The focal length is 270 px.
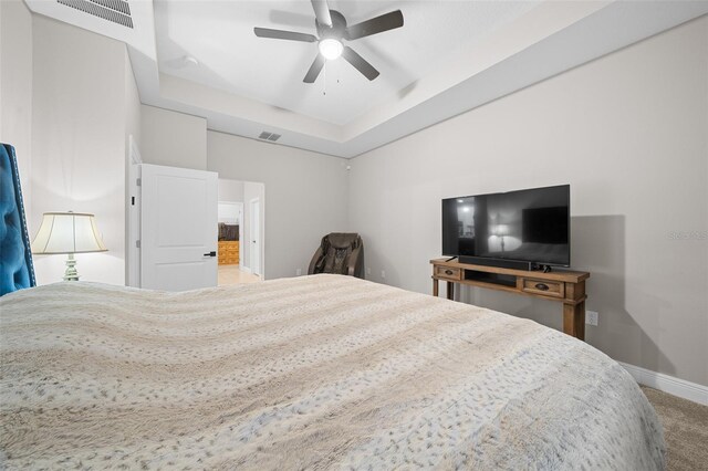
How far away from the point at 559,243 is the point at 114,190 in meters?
3.79

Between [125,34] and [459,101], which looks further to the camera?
[459,101]

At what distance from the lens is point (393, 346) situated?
36.6 inches

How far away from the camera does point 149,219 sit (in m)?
3.10

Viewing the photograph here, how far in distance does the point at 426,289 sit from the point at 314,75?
10.0ft

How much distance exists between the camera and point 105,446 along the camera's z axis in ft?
1.49

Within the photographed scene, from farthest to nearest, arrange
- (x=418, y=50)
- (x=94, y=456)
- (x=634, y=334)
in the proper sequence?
(x=418, y=50)
(x=634, y=334)
(x=94, y=456)

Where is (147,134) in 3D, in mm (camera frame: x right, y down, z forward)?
(-2583, -1267, 3420)

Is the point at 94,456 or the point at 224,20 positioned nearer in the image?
the point at 94,456

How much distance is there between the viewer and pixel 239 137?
14.3 feet

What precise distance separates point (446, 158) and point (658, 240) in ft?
7.18

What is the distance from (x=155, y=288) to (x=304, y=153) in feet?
10.3

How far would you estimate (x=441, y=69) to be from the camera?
296 centimetres

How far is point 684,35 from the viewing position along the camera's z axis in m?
1.99

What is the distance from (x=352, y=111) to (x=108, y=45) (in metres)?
2.71

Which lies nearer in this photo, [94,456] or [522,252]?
[94,456]

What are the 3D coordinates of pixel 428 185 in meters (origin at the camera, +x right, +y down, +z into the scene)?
(1.07, -0.72, 3.90)

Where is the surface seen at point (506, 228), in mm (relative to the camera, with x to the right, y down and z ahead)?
(1509, -71, 2711)

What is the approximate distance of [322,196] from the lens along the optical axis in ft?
17.2

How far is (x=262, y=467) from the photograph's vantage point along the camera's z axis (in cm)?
44

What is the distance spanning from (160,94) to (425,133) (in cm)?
336

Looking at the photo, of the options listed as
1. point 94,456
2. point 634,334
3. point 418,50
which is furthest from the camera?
point 418,50

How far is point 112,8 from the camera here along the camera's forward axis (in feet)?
6.58
